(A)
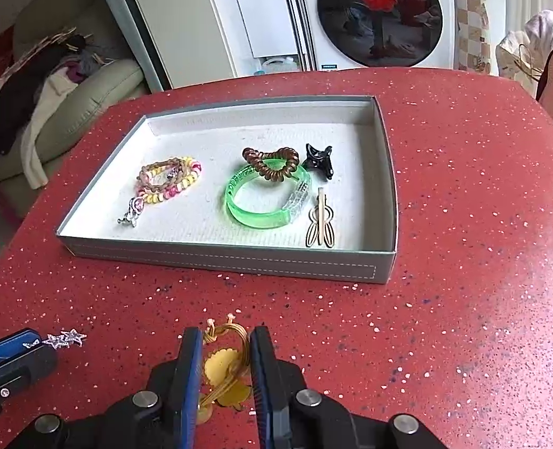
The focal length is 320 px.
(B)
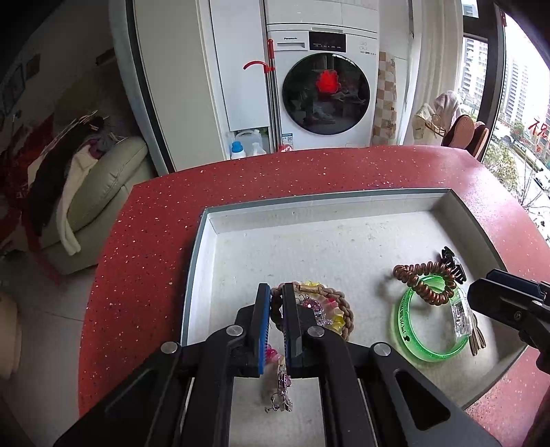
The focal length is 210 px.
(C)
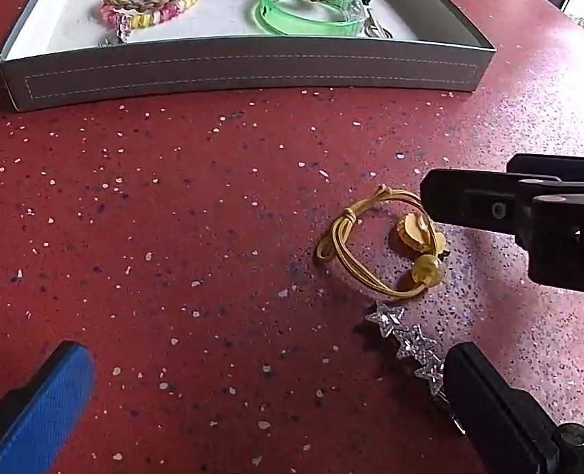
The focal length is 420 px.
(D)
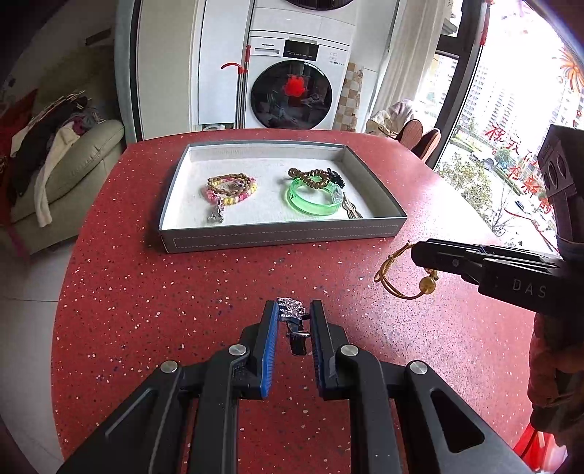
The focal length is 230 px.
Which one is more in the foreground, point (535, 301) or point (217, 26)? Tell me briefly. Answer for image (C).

Point (535, 301), by the look of it.

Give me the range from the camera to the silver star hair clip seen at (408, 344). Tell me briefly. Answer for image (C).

Somewhere near 147 mm.

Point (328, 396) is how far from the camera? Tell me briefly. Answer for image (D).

The depth is 64 mm.

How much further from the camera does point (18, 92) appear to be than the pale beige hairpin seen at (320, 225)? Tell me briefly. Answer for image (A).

It's 591 mm deeper.

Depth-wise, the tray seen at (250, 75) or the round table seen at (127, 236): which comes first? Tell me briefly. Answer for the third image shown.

That would be the round table.

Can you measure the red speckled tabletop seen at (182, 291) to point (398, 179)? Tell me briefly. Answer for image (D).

Roughly 435 mm.

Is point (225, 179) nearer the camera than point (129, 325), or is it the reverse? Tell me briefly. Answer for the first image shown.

Point (129, 325), by the look of it.

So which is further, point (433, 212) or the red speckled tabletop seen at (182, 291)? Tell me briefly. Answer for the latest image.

It's point (433, 212).

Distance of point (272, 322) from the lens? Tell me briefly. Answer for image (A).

Somewhere near 210 mm.

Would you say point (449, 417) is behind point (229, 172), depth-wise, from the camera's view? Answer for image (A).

No.

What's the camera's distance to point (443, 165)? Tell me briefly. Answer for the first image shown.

Looks like 289 mm.

